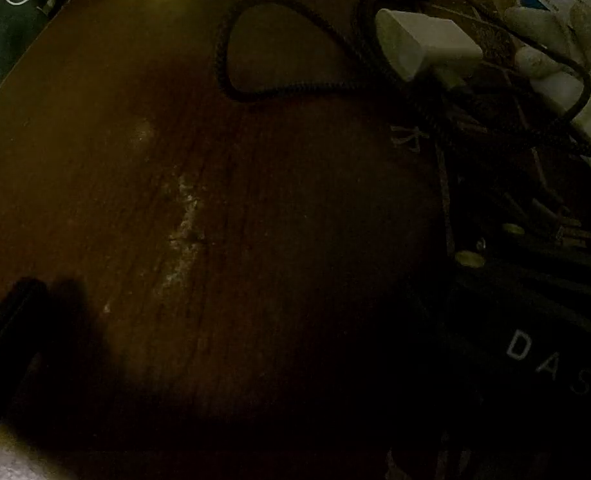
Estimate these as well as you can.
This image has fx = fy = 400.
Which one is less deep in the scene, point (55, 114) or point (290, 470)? Point (290, 470).
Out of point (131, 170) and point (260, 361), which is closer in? Point (260, 361).
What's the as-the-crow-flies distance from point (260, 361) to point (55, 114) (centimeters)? 15.6 cm.
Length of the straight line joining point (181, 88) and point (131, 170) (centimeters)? 5.3 cm.
